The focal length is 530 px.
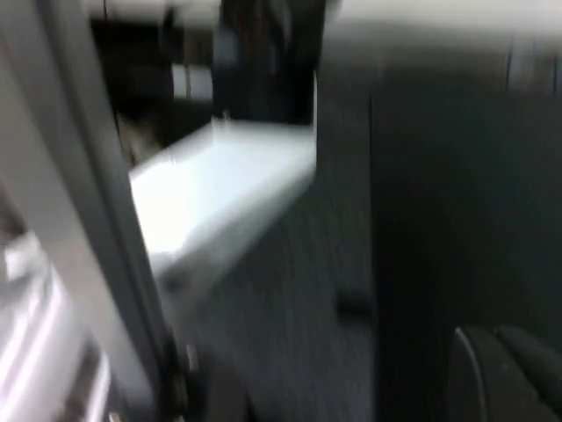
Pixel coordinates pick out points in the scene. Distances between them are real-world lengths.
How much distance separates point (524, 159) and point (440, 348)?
242 millimetres

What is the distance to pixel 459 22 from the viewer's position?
71.9 centimetres

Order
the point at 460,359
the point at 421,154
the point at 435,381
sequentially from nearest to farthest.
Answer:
1. the point at 460,359
2. the point at 435,381
3. the point at 421,154

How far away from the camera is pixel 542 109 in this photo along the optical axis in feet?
1.98

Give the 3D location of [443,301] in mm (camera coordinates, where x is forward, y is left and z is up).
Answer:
(463, -147, -73)

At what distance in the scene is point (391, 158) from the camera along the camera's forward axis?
1.838 ft

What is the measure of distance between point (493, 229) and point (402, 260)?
96 mm

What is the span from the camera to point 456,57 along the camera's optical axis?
28.74 inches

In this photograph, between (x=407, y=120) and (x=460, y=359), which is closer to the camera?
(x=460, y=359)

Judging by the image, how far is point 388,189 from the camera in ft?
1.76

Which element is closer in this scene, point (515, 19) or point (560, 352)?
point (560, 352)

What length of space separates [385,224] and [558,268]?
0.512 feet

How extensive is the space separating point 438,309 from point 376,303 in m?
0.05

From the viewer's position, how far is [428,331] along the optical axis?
1.467ft

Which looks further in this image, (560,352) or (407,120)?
(407,120)

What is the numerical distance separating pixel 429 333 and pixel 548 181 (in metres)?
0.22

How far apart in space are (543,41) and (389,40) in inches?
7.91

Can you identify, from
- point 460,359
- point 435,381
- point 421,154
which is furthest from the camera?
point 421,154

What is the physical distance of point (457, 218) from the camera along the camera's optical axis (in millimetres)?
515

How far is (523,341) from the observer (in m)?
0.10

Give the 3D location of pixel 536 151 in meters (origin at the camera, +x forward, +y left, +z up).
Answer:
(0.566, -0.278, 0.070)

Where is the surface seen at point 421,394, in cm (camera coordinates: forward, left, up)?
(41.7, -11.5, -13.8)

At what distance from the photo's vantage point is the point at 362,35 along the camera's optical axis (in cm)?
78.2
